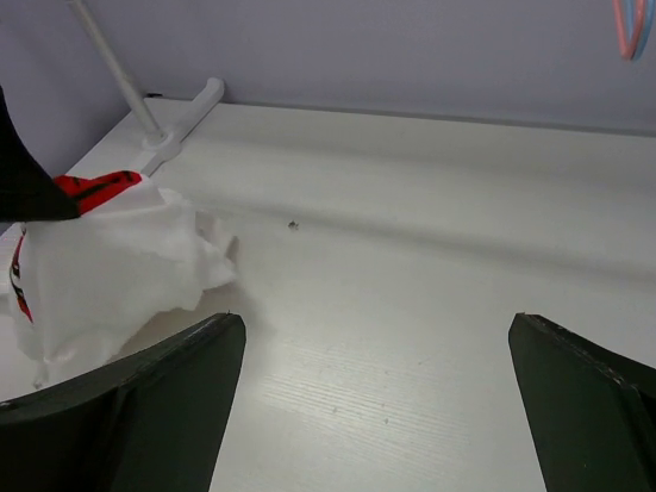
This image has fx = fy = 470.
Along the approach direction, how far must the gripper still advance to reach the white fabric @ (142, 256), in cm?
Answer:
approximately 21.6 cm
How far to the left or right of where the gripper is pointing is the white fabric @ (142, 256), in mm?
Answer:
left: 228 mm
